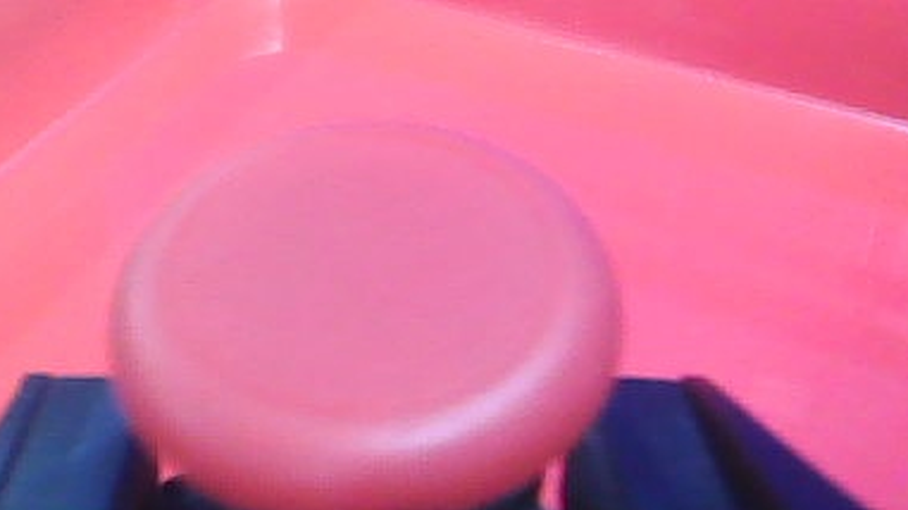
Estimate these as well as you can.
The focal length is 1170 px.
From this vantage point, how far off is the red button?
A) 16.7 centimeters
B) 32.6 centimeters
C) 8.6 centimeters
C
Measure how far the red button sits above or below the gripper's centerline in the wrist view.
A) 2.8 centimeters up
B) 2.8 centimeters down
A
